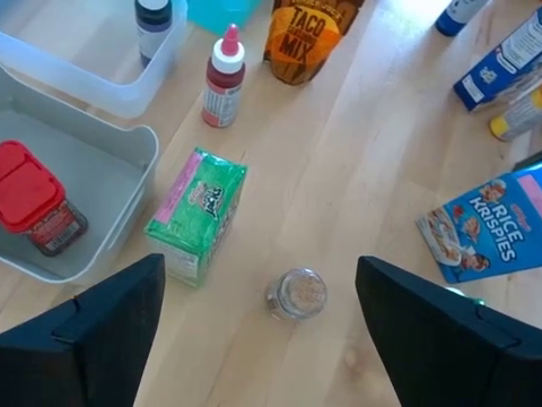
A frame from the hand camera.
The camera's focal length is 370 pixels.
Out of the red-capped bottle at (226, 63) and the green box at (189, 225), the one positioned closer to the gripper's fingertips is the green box.
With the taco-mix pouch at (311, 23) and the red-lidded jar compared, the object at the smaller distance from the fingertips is the red-lidded jar.
